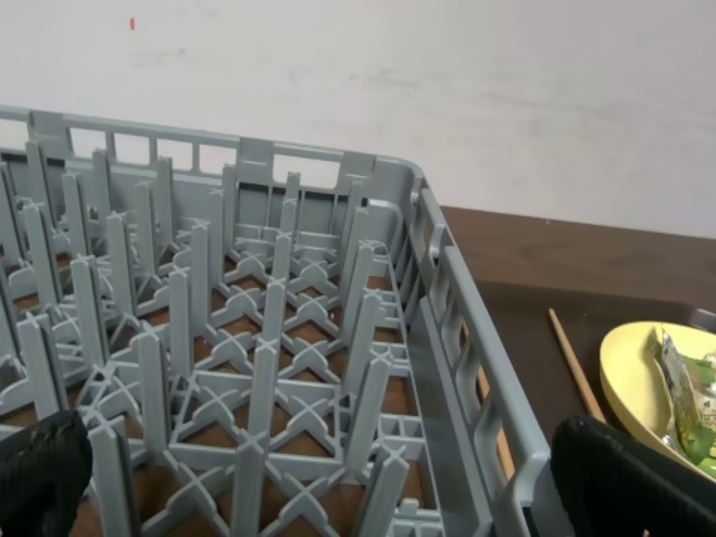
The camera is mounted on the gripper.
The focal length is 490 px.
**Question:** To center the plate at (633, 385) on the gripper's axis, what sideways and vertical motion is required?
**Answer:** In the gripper's frame, pointing the fingers straight at the plate at (633, 385) calls for a shift of 236 mm to the right and 163 mm down.

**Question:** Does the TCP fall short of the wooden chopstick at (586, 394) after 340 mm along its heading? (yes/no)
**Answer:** No

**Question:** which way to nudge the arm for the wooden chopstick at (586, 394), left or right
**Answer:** Should be right.

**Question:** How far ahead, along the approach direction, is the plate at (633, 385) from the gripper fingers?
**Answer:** It's 214 mm.

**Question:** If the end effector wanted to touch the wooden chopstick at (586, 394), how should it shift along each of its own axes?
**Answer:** The gripper should go 194 mm to the right, 160 mm down and 200 mm forward.

